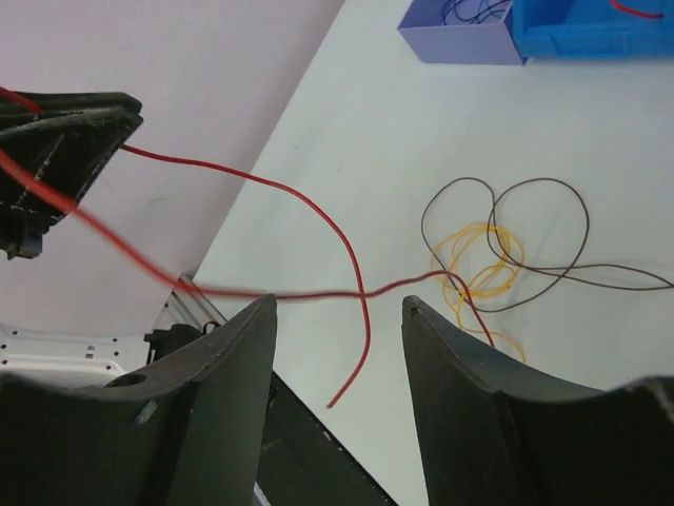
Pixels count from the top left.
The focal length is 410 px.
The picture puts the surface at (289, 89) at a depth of 86.7 cm.
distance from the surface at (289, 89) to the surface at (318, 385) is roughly 62.3 cm
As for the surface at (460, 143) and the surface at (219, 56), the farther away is the surface at (219, 56).
